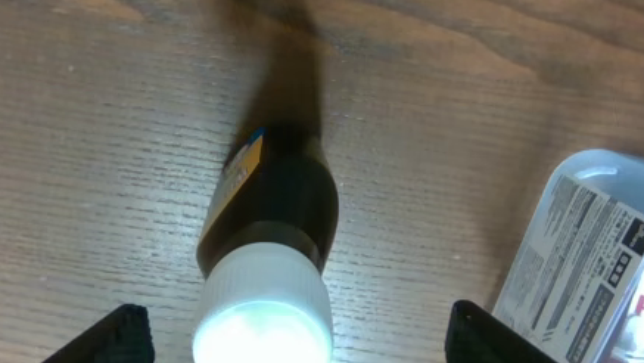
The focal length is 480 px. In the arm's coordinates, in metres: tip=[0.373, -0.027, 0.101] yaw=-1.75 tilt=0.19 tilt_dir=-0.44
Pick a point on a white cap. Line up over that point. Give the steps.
White cap: at (261, 350)
Where the gripper would land: (282, 327)
Gap right in the image ≈ -0.004 m
Gap up in the image ≈ -0.005 m
Image right, in the arm's axes = (cos(yaw), sin(yaw)) = (cos(-1.75), sin(-1.75)) = (-0.178, -0.984)
Image up, in the arm's axes = (-sin(yaw), cos(yaw)) = (0.984, -0.178)
Move = gap right × image right + gap up × image up = -0.004 × (-0.178, -0.984) + (-0.005) × (0.984, -0.178) = (-0.004, 0.005) m
Target = tip + move = (0.373, -0.027) + (-0.004, 0.005) = (0.369, -0.022) m
Distance to move = √((-0.004)² + 0.005²) = 0.006 m
Lined up already (within 0.02 m)? 0.006 < 0.02, so yes
